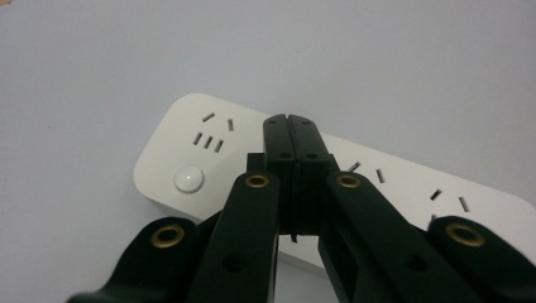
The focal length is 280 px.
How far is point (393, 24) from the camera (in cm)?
23.3
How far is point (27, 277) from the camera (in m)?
0.150
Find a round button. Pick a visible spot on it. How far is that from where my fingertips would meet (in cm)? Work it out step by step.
Where the fingertips would meet: pixel (280, 139), depth ≈ 10.8 cm
Round button: pixel (188, 176), depth ≈ 14.1 cm
Ahead = object depth − fingertip depth = 14.1 − 10.8 = 3.3 cm
Right of the fingertips ≈ -4.5 cm
Down from the fingertips ≈ 1.7 cm
Straight-line distance = √(ahead² + right² + down²) = √(3.3² + (-4.5)² + 1.7²) = 5.8 cm
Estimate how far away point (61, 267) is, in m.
0.152
